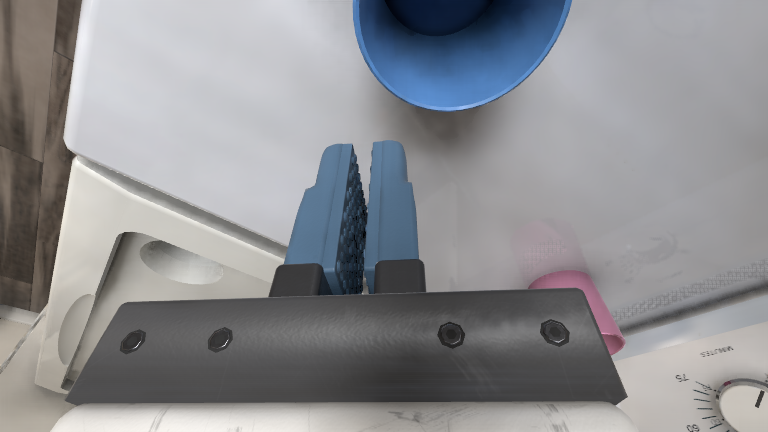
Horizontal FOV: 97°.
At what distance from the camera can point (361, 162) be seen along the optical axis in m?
0.232

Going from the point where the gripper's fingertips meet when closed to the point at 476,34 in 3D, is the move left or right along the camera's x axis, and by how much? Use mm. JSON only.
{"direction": "right", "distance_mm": 48}

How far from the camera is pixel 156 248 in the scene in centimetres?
37.4

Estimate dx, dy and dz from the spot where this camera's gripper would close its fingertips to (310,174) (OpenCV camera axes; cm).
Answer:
(-4.6, -1.6, 11.0)

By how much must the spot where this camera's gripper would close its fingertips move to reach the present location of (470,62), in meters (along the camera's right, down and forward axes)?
(0.043, -0.054, 0.018)

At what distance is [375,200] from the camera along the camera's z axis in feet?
0.317

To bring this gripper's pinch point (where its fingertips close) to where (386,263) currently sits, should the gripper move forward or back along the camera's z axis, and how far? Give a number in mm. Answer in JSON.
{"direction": "back", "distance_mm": 51}

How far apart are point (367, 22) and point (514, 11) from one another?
2.45 inches

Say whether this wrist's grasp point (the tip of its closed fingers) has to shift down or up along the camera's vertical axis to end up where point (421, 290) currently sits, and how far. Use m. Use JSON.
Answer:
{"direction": "down", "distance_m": 0.029}

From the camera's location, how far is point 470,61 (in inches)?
5.86

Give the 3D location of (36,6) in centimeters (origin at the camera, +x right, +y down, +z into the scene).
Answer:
(-101.8, -61.4, 100.6)

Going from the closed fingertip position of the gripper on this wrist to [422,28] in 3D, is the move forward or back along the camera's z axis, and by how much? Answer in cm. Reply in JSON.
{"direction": "forward", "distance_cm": 3.7}

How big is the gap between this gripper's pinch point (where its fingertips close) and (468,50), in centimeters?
7.9

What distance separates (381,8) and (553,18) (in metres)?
0.073

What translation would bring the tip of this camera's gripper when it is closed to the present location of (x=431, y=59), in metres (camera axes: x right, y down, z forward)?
(0.027, -0.058, 0.025)

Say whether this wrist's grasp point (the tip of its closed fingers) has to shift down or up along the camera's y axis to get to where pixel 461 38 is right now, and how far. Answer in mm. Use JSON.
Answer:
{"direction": "up", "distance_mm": 72}

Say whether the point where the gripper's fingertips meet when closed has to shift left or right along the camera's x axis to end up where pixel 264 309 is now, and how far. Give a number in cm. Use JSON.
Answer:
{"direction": "left", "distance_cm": 1.9}

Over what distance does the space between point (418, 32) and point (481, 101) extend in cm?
6.4

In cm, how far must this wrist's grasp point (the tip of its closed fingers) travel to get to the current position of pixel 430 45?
8.1

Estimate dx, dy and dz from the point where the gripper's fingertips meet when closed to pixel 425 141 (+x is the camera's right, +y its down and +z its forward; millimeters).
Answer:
(32, -35, 88)
